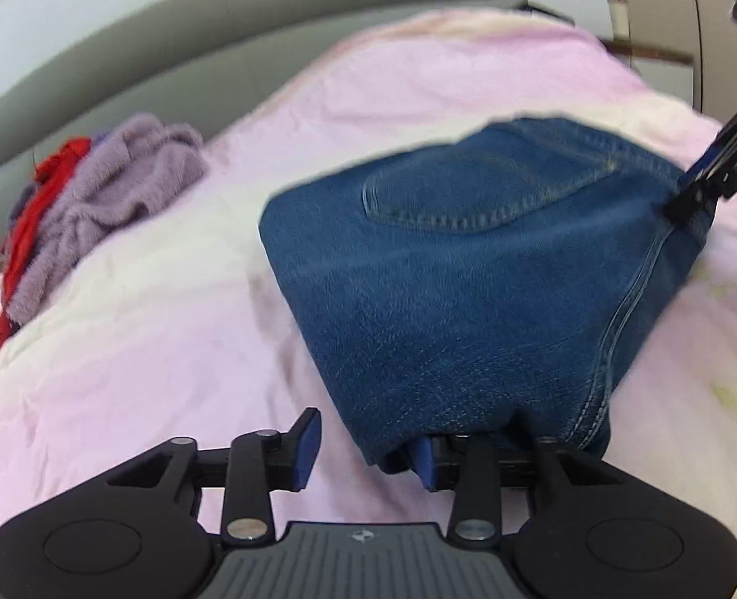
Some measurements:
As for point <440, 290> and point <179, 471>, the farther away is point <440, 290>.
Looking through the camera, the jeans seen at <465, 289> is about 6 inches away.
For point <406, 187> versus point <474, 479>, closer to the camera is point <474, 479>.
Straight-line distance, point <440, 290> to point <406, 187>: 5 inches.
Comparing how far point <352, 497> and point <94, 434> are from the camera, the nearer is point <352, 497>.
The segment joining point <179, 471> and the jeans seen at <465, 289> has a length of 5 inches.
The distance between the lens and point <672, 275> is 7 inches.
